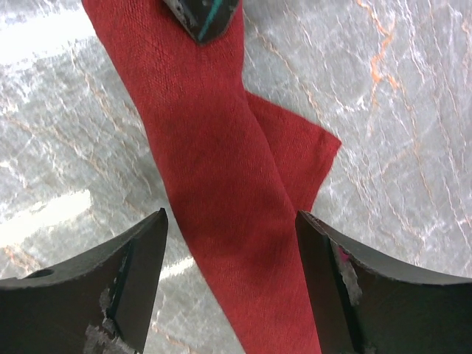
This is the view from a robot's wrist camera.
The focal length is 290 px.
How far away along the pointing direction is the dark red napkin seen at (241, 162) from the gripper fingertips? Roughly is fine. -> Approximately 2 centimetres.
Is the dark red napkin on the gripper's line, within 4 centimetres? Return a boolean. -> True
